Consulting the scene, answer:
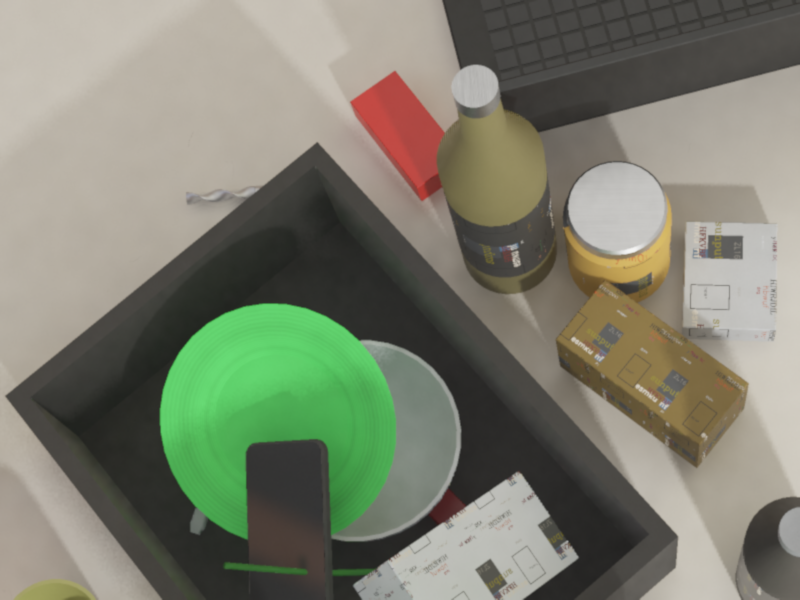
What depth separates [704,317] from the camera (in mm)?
1337

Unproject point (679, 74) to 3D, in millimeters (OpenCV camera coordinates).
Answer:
(213, -172, 1336)

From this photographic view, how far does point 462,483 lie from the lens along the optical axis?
1348 millimetres

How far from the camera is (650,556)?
3.918 ft

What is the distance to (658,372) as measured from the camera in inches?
50.56

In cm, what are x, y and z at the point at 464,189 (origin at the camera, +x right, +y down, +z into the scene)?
(4.5, -7.7, 121.5)

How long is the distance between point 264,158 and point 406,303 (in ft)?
0.590

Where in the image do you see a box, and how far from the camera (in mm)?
(478, 553), 1204 mm

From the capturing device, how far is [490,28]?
1459 millimetres

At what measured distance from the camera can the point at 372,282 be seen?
141.1cm

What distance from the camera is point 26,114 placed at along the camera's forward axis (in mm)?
1506

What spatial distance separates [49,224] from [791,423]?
62.6 cm

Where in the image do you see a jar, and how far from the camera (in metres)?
(618, 230), 1.277 metres

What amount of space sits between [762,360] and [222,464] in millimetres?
420

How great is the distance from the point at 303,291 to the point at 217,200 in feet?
0.361

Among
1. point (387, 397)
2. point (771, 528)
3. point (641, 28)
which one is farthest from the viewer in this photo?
point (641, 28)

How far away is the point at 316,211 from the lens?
1386 mm

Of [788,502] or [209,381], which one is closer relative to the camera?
[788,502]

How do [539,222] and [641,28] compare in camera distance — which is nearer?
[539,222]
